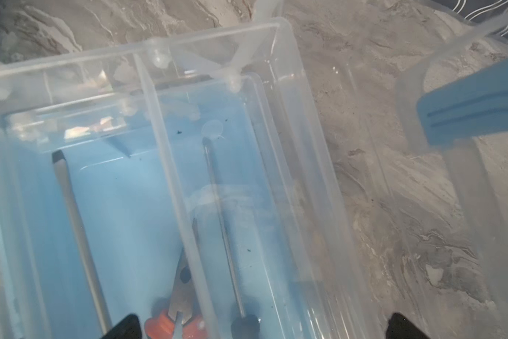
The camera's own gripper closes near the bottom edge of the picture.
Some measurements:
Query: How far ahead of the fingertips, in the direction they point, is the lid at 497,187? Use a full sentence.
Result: Measured along the approach axis, the fingertips are short of the lid at 497,187 by 21.8 centimeters.
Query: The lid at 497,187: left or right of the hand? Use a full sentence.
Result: The lid at 497,187 is positioned to the gripper's right.
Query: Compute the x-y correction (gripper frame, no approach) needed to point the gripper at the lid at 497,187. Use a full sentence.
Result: To line the gripper up with the lid at 497,187 in its own frame, it should move 28.6 centimeters right and 4.7 centimeters down.
